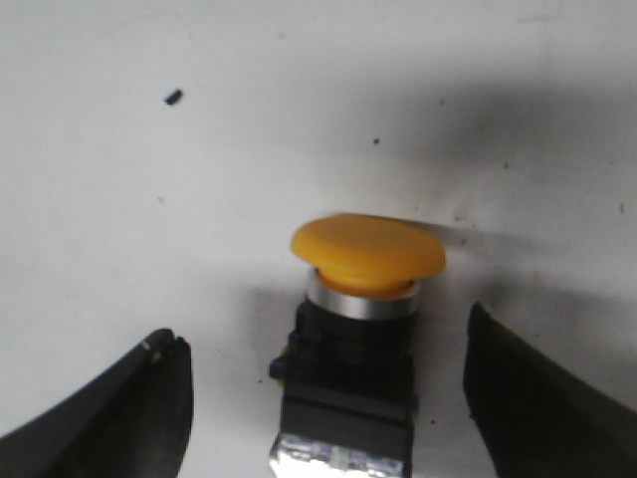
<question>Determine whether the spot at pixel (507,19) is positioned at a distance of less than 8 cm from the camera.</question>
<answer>no</answer>
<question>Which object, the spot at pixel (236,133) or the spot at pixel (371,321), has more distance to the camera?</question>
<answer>spot at pixel (236,133)</answer>
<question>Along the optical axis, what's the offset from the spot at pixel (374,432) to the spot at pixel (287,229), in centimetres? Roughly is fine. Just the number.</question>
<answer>3</answer>
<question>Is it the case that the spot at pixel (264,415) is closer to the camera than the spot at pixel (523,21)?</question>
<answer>no</answer>
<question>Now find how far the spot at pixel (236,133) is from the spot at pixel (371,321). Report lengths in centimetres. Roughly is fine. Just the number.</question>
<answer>7</answer>
